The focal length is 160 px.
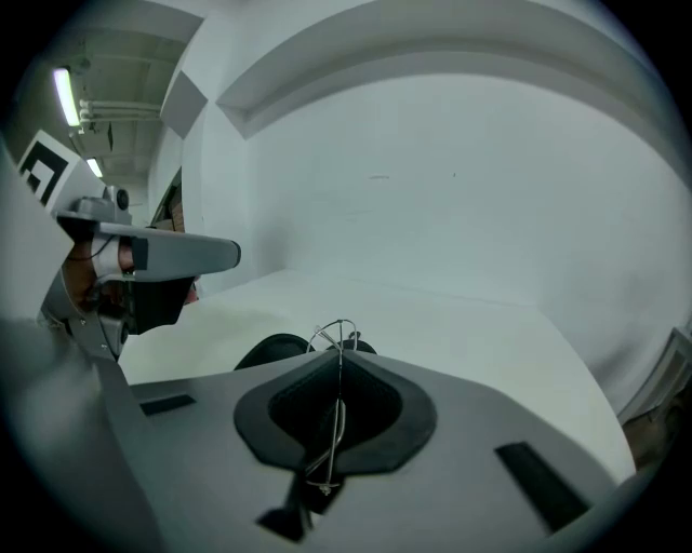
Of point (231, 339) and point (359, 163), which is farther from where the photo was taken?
point (359, 163)

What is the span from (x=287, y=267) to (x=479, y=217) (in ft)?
2.038

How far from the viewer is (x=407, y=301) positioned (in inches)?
14.34

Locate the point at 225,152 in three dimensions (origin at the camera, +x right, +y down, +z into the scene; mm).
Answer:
(-492, -501, 487)

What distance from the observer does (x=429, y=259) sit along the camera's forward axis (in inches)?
14.75

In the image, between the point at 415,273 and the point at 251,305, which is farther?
the point at 415,273

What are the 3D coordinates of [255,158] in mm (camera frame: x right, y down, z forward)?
(-368, -479, 539)

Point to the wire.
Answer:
[342,416]

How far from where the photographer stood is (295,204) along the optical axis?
0.511 metres

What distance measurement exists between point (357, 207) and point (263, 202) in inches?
16.08

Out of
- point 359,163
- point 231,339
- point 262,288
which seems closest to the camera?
point 231,339

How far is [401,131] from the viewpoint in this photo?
1.006ft

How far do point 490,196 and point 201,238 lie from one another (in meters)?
0.475

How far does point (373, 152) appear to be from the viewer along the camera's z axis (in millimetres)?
354

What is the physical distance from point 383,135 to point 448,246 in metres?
0.318

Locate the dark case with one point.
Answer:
(269, 350)

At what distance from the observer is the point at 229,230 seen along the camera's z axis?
23.39 inches

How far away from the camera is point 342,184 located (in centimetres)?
41.8

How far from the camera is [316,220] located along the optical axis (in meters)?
0.493
